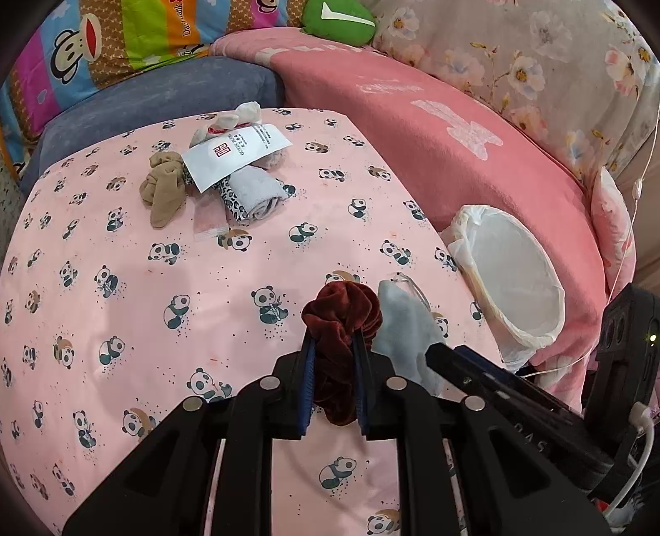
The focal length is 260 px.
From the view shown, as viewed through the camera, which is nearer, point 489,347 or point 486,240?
point 489,347

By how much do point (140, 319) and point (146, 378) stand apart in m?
0.052

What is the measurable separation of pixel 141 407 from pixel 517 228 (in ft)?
1.865

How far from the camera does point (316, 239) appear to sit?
260mm

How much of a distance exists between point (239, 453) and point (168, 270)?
0.681 feet

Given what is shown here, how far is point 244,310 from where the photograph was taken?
205 mm

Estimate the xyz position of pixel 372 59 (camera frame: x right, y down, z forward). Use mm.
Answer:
(144, -740, 681)

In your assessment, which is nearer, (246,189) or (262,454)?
(262,454)

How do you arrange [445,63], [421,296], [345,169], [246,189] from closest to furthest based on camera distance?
[246,189] → [421,296] → [345,169] → [445,63]

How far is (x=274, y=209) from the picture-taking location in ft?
0.889

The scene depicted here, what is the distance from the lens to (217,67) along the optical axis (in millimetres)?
547

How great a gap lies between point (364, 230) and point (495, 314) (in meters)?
0.181

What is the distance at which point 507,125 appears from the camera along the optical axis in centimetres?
66.6

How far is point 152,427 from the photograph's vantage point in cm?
13.4

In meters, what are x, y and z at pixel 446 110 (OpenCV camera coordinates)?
(0.297, -0.407, 0.520)

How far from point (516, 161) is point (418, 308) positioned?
0.581 m

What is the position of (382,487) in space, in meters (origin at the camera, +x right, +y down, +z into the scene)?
(0.041, 0.177, 0.147)

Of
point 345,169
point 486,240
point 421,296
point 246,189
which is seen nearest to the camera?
point 246,189

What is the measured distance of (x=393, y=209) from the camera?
0.312 metres

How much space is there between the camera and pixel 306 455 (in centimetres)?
15.4

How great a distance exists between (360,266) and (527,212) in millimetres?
366

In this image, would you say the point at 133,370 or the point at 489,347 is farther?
the point at 489,347

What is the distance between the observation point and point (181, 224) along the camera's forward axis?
9.18 inches
